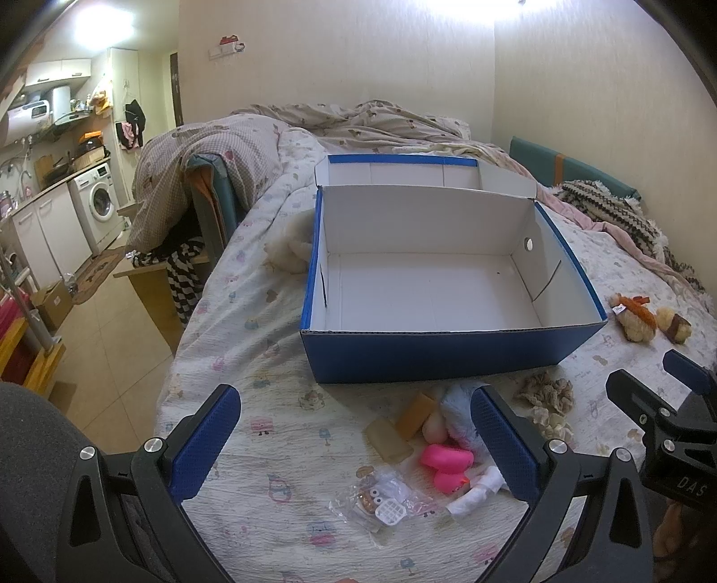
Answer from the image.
Along the camera's viewing axis, the bedspread near <251, 359> is 316 mm out.
Of the point at <199, 353> and the pale blue fluffy toy near <457, 411>, the one farther from the camera is the point at <199, 353>.
Depth-wise, of the beige scrunchie near <545, 395> and the pink soft toy near <446, 460>, the nearer is the pink soft toy.
Out of the point at <396, 423> and the knotted white cloth near <477, 491>, closest to the camera is the knotted white cloth near <477, 491>.
From the lens, the blue box near <448, 359> is about 256 mm away.
Depth-wise, of the point at <322, 115> and the point at <311, 465>, the nearer is the point at <311, 465>.
Relative to the camera, the point at <399, 298> sits at a depth of 385 mm.
